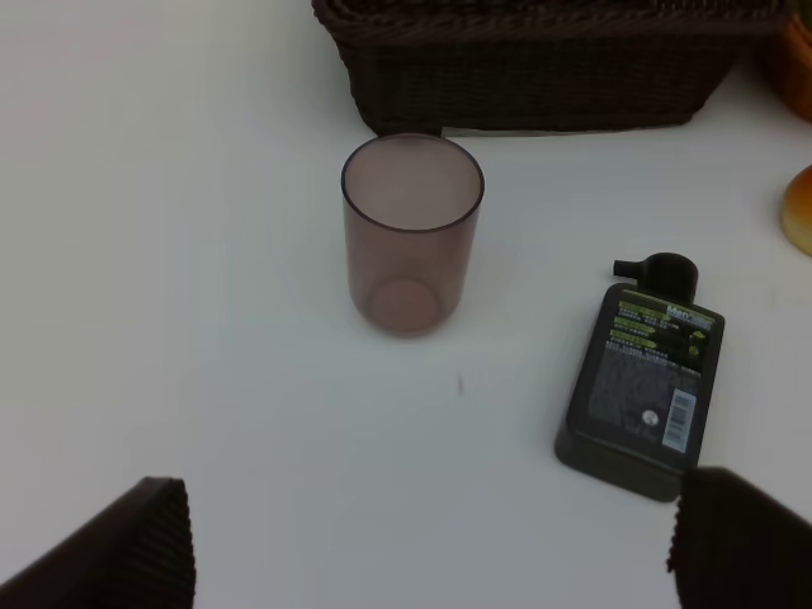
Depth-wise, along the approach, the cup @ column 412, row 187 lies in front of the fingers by 11.9 inches.
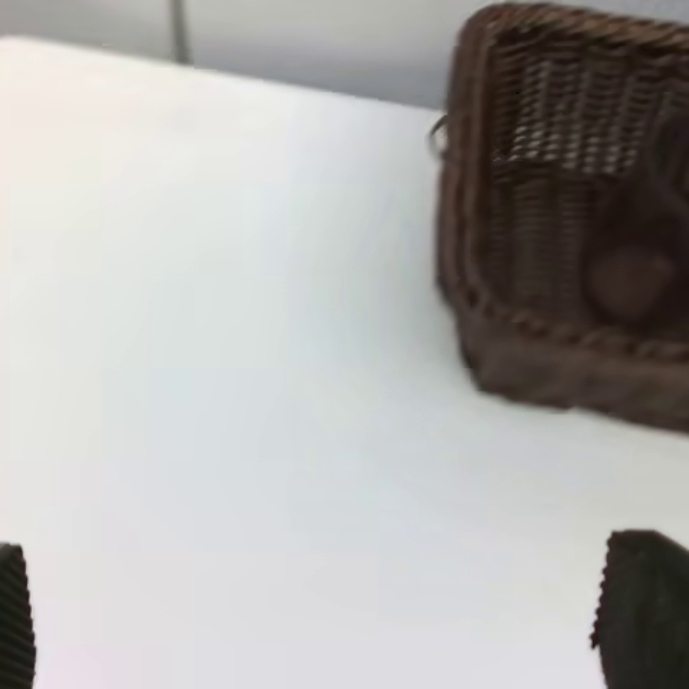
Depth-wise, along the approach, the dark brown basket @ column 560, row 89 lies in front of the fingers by 14.6 inches.
